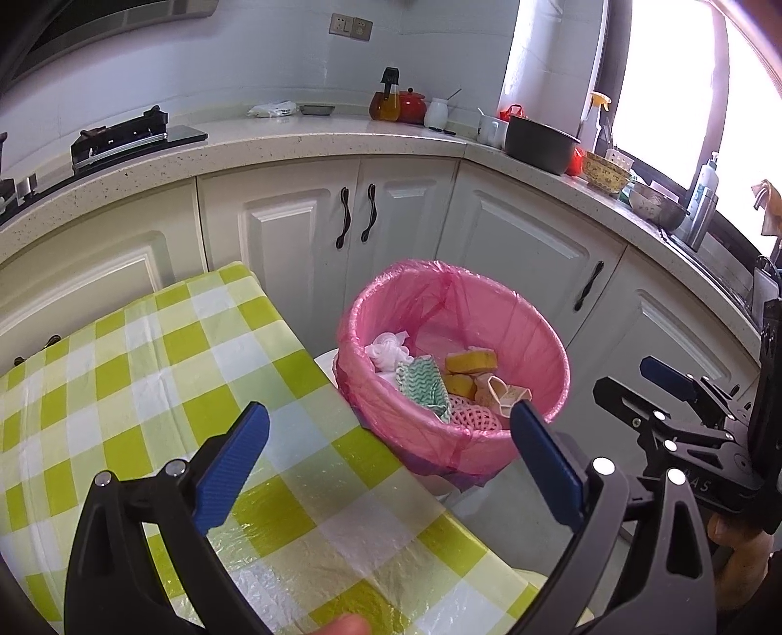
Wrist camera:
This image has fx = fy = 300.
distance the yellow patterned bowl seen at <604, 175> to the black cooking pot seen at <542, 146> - 23.6 centimeters
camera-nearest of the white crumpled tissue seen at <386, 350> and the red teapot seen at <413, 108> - The white crumpled tissue
